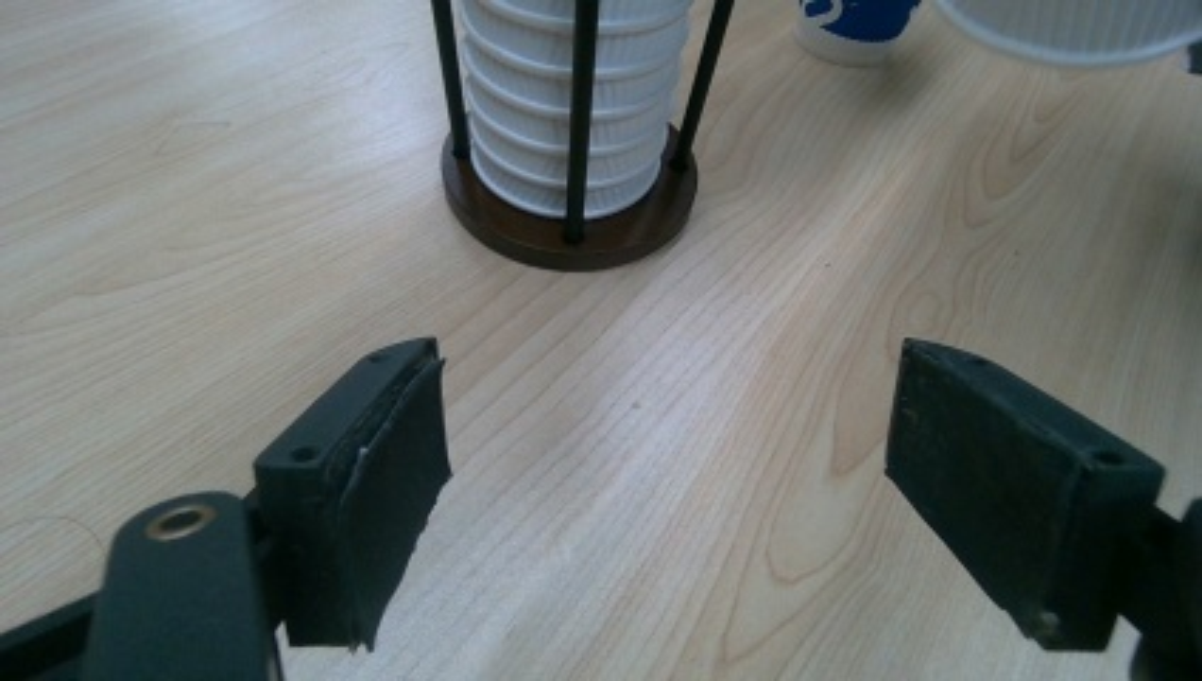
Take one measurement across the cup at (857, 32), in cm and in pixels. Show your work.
Real size ≈ 5.8 cm
Edges: (795, 32), (902, 32)
Size in pixels = 902 - 795 = 107 px
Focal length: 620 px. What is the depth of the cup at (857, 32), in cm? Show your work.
Distance from the camera = focal length × real size / size in pixels = 620 × 5.8 / 107 = 33.6 cm
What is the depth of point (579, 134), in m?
0.19
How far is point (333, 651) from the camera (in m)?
0.16
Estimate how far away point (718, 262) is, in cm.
25.0
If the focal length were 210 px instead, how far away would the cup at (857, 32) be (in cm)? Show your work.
Distance from the camera = focal length × real size / size in pixels = 210 × 5.8 / 107 = 11.4 cm
